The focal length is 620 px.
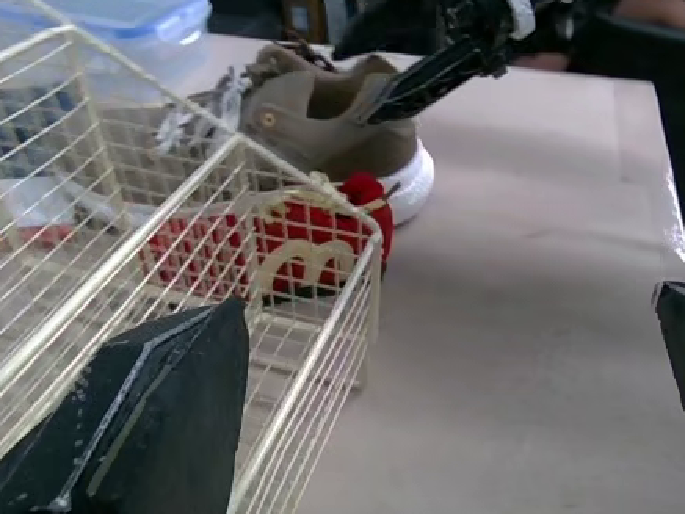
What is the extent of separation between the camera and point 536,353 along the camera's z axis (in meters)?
0.35

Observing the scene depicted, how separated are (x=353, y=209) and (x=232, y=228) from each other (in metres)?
0.08

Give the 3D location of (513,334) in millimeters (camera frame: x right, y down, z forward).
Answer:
(101, 45, 359)

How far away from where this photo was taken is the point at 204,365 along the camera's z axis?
8.1cm

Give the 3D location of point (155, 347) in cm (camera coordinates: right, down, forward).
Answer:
(-2.2, 1.1, 7.6)

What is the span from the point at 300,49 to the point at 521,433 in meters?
0.32

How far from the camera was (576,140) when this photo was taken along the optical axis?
539 millimetres

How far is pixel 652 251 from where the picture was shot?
42.0cm

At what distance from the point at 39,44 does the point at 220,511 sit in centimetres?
22.5

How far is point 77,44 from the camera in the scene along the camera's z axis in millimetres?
260

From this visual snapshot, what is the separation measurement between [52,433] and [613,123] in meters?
0.59

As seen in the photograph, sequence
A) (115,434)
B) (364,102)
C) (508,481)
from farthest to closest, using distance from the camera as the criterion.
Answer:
(364,102) > (508,481) > (115,434)

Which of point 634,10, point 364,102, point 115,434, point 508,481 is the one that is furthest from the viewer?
point 634,10

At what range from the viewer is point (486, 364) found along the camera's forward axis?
13.45 inches

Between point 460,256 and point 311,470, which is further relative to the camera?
point 460,256

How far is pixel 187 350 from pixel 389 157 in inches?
13.84

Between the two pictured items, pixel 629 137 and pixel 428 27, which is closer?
pixel 428 27

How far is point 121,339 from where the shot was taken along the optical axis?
7.8 cm

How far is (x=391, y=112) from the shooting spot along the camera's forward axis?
372 millimetres

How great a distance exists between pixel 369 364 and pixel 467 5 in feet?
0.65

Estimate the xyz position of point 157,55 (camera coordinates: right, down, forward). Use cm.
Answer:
(-16.4, -18.0, 56.4)

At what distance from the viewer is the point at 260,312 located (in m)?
0.37
